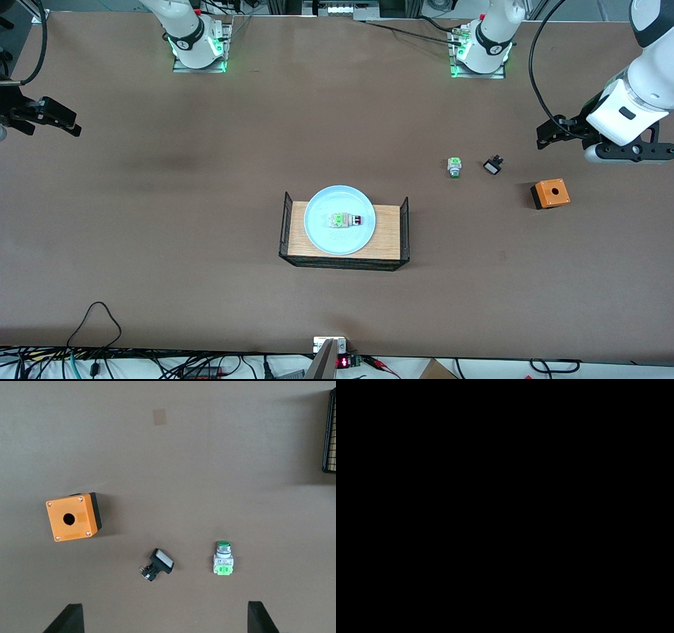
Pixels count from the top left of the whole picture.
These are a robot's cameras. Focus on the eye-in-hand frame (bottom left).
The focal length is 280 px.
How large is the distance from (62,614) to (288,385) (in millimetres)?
542

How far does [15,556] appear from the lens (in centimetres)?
60.3

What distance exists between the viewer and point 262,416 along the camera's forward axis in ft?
1.709

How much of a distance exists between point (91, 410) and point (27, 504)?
0.231 meters

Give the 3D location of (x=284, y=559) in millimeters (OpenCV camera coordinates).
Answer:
(244, 110, 567)

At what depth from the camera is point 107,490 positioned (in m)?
0.565

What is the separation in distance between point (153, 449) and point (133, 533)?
175mm

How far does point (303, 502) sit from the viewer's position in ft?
1.786

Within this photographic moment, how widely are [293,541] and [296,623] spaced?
187 millimetres

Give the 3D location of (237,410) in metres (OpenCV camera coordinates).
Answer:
(0.134, -0.186, 0.522)

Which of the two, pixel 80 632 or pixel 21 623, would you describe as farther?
pixel 21 623

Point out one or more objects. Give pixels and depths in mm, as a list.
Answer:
- green-capped switch [223, 558]: 549 mm

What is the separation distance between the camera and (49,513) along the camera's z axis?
1.682 feet

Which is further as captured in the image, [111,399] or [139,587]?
[139,587]

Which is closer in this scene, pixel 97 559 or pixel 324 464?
pixel 324 464

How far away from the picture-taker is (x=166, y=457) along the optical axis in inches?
21.51

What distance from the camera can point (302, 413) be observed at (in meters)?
0.515

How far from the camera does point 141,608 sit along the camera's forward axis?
1.990 ft
